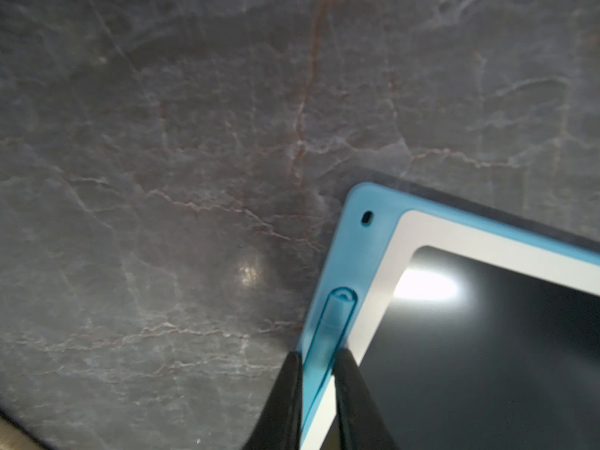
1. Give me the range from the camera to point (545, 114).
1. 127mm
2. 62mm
2
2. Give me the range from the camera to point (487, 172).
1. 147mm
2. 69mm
2
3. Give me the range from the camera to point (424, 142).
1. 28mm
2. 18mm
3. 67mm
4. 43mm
3
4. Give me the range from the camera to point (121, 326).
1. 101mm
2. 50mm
1
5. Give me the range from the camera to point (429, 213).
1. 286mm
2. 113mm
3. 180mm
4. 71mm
4
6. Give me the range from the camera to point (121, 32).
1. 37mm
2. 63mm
2
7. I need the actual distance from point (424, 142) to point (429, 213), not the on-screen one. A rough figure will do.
19mm.
